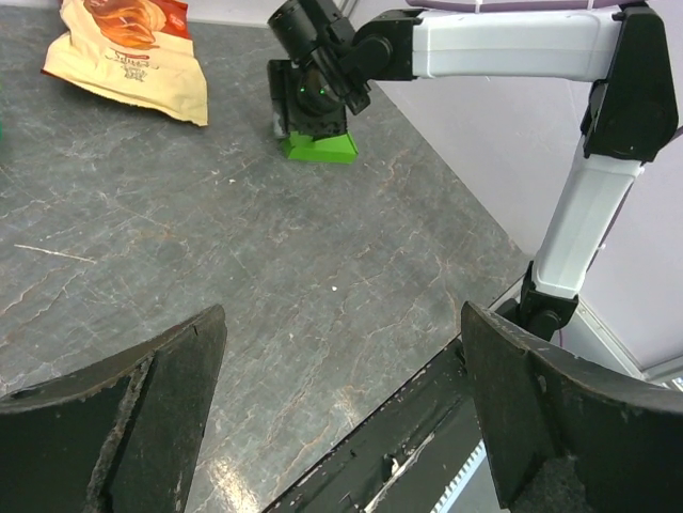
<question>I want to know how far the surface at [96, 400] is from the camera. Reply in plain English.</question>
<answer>7.2 centimeters, roughly.</answer>
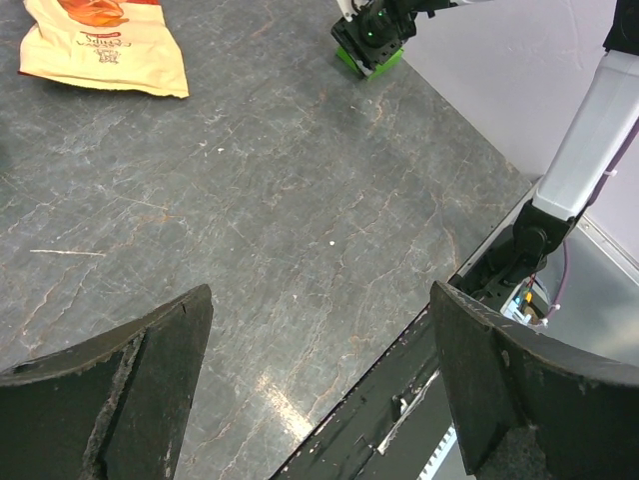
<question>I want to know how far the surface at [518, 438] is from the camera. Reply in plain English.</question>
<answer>8.2 centimeters, roughly.</answer>
